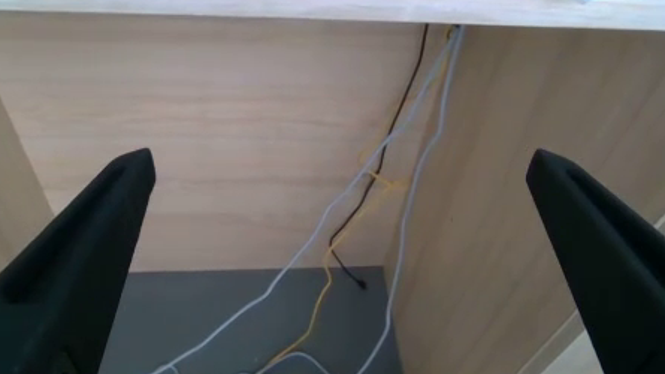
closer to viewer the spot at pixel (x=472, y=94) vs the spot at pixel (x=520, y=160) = spot at pixel (x=520, y=160)
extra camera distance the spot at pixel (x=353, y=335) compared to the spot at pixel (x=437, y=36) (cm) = 33.4
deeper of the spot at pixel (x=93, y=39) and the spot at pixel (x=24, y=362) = spot at pixel (x=93, y=39)
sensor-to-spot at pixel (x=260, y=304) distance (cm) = 109.6
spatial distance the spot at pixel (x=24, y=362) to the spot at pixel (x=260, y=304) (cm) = 106.0
